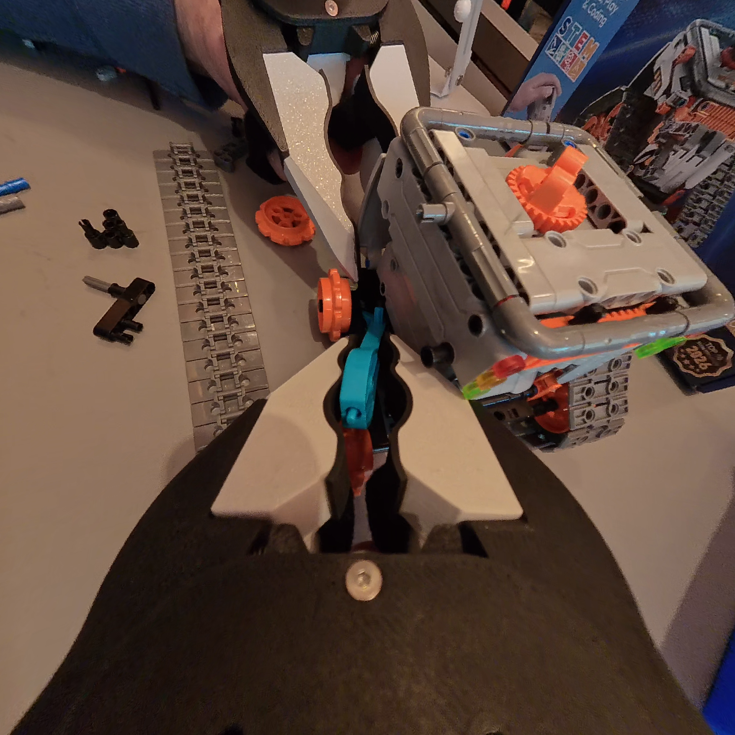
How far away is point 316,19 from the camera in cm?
13.5

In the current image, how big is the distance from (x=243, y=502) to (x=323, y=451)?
0.02m

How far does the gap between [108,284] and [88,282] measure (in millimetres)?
10

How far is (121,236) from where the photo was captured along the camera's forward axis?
17.9 centimetres

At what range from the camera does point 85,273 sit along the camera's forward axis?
17.2 cm

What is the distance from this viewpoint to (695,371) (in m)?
0.23

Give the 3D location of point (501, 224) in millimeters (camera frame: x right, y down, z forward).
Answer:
(38, -40, 86)

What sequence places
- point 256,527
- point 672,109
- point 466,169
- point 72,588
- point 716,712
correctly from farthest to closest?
point 672,109
point 716,712
point 72,588
point 466,169
point 256,527

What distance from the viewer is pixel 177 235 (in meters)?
0.19

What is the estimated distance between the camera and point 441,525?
61 mm

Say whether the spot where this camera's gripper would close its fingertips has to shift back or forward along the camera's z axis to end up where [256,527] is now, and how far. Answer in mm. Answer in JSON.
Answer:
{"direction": "back", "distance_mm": 92}

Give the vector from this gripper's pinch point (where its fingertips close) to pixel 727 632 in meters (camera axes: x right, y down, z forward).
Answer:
(0.194, 0.158, 0.014)

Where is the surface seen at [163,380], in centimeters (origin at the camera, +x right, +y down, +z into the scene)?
(-10.5, 0.7, 15.8)

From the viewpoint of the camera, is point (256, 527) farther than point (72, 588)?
No

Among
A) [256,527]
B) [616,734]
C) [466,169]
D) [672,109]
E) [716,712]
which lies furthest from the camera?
[672,109]

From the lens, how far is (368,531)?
150mm

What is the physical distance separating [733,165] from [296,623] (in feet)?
1.06

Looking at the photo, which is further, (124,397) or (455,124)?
(124,397)

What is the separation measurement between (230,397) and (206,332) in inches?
1.65

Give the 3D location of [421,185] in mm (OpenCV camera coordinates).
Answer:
(18, -60, 102)

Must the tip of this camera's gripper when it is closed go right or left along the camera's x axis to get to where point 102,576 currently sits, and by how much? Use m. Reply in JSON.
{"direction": "left", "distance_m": 0.106}

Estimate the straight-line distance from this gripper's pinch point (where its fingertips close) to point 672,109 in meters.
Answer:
0.27

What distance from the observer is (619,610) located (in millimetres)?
50

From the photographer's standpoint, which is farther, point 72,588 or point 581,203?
point 72,588

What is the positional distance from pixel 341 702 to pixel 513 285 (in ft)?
0.28

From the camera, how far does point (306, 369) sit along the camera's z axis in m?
0.11

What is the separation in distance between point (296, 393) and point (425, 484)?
48mm
